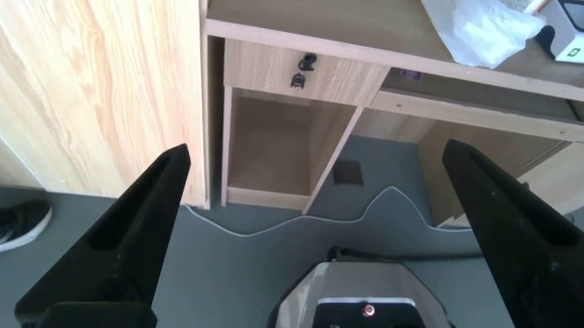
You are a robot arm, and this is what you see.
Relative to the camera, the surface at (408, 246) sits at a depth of 115 centimeters.
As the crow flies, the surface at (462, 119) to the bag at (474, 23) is 23 centimeters.
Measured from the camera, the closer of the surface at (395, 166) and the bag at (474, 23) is the bag at (474, 23).
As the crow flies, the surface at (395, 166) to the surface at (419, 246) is 33 centimeters.
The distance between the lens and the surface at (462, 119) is 70 centimeters.
